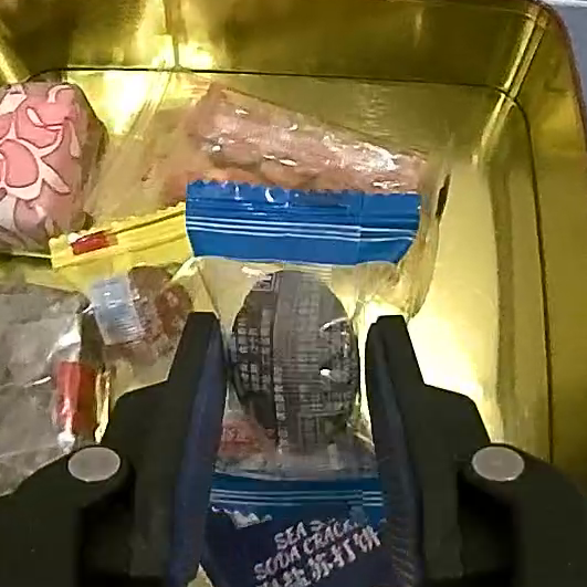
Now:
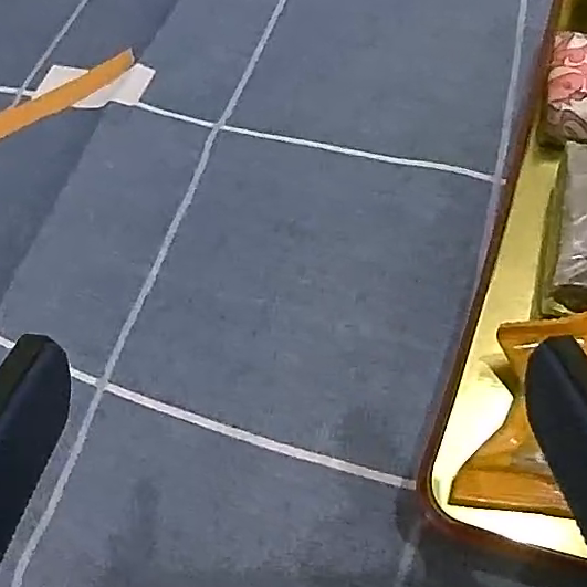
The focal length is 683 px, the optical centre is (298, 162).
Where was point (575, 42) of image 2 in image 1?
[6, 104]
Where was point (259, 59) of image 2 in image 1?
out of view
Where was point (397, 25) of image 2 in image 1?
out of view
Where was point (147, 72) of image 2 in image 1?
out of view
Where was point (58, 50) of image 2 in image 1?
out of view
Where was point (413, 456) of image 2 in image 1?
out of view
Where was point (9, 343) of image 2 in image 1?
out of view
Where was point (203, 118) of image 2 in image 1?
out of view
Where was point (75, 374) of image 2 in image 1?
out of view
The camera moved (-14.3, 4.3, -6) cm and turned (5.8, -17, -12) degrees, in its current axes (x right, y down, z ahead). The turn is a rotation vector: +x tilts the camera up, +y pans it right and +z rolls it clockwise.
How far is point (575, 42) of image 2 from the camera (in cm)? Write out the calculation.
In image 1: (6, 104)
Lens distortion: too large to triangulate
Estimated depth ≈ 27.2 cm
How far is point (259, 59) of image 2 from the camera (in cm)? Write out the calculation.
In image 1: out of view, so can't triangulate
Estimated depth ≈ 32.7 cm
